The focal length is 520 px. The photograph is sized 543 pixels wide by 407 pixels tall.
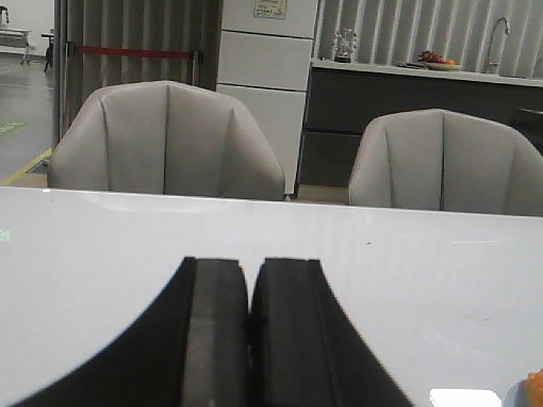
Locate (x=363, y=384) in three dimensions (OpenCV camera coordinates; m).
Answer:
(0.013, 0.026, 0.076)

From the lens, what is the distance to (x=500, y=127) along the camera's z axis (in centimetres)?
117.1

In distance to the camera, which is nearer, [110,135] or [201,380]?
[201,380]

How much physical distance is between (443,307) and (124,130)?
754mm

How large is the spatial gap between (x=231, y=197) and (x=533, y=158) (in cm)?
63.5

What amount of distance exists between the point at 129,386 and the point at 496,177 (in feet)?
3.86

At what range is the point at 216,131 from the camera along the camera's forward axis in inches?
45.19

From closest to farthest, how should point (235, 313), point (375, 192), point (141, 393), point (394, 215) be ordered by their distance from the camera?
1. point (141, 393)
2. point (235, 313)
3. point (394, 215)
4. point (375, 192)

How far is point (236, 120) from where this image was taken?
115.4 centimetres

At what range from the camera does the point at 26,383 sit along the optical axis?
0.41m

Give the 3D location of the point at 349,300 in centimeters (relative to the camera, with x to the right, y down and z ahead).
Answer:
(8.9, 11.1, 60.8)

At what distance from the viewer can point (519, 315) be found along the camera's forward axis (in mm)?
617

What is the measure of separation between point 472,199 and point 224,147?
54.6 centimetres

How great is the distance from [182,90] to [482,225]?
26.73 inches

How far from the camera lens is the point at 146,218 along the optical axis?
79.9 centimetres

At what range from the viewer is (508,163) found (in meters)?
1.13

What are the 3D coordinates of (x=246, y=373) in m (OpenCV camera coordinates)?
(-0.004, 0.025, 0.080)

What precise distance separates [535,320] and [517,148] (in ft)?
2.04

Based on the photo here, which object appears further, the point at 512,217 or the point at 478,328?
the point at 512,217

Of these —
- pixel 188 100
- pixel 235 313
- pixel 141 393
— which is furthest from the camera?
pixel 188 100

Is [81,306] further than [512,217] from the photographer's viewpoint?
No

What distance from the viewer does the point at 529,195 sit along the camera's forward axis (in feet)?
3.61

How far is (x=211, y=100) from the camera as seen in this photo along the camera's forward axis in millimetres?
1166
